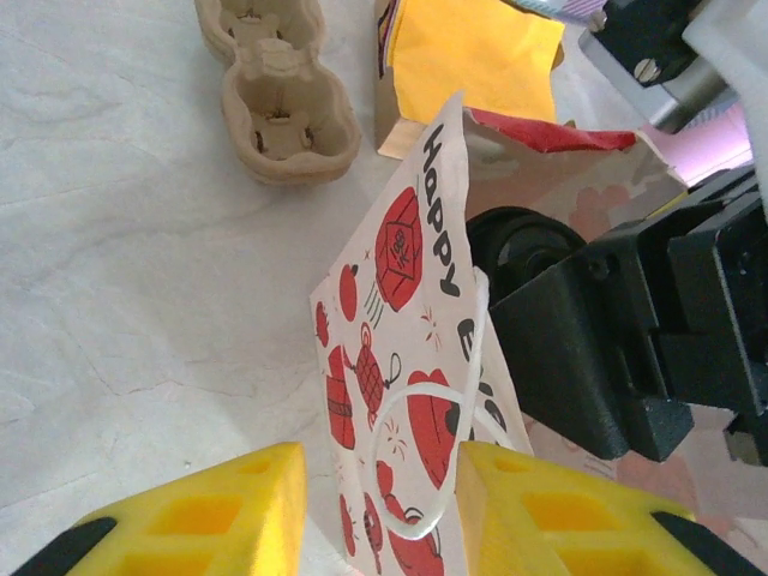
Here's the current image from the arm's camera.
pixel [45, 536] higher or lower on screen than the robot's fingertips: Lower.
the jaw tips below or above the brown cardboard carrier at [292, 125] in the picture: Below.
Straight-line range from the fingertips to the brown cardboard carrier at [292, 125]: 383 mm.
